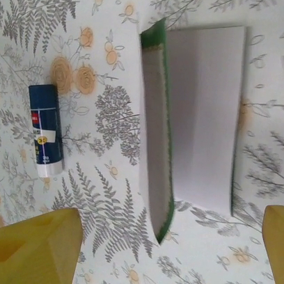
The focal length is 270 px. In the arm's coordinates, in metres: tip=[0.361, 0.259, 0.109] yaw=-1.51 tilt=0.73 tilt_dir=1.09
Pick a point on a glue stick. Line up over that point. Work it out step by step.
Glue stick: at (45, 131)
Spot straight below the gripper: (262, 163)
Offset right in the picture ≈ -0.215 m
Offset up in the picture ≈ 0.007 m
Picture right, in the arm's axes = (cos(yaw), sin(yaw)) = (cos(-1.51), sin(-1.51)) = (0.061, -0.998)
Picture up, in the arm's axes = (-sin(yaw), cos(yaw)) = (0.998, 0.061)
Move = offset right × picture right + offset up × picture up = -0.215 × (0.061, -0.998) + 0.007 × (0.998, 0.061) = (-0.006, 0.215) m
New position = tip + move = (0.361, 0.259) + (-0.006, 0.215) = (0.355, 0.474) m
Distance to move = √((-0.006)² + 0.215²) = 0.215 m
Lined up before the move (within 0.02 m)? 0.215 ≥ 0.02, so no
